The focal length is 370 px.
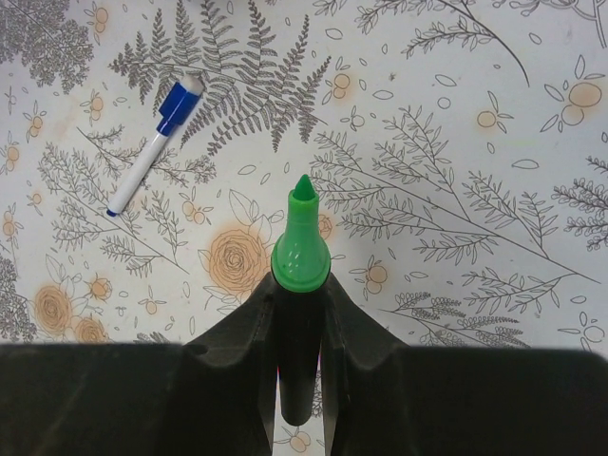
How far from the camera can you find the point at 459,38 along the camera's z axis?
7.36 inches

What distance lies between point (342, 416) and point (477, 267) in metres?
0.156

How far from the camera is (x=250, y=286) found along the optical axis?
0.235 m

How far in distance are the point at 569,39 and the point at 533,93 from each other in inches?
1.06

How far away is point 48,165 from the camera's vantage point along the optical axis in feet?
0.929

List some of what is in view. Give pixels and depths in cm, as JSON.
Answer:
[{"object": "green marker", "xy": [302, 256], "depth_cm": 9.7}, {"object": "blue pen", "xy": [153, 142], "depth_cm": 24.1}]

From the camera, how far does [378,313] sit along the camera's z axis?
8.29 inches

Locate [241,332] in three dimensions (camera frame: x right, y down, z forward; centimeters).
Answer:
(-1.4, 2.3, 8.6)

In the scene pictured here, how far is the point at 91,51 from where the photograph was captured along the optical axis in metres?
0.262

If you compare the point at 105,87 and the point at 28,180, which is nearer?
the point at 105,87

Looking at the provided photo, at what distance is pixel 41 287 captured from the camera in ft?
0.970

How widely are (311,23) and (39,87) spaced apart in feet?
0.712

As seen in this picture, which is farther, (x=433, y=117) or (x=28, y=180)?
(x=28, y=180)

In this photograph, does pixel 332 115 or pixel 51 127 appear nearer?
pixel 332 115

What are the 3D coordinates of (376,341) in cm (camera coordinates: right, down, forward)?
(1.5, 2.3, 7.9)

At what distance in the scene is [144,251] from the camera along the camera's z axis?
259 mm

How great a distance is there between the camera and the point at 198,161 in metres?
0.241

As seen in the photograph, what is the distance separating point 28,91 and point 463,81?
0.309 m
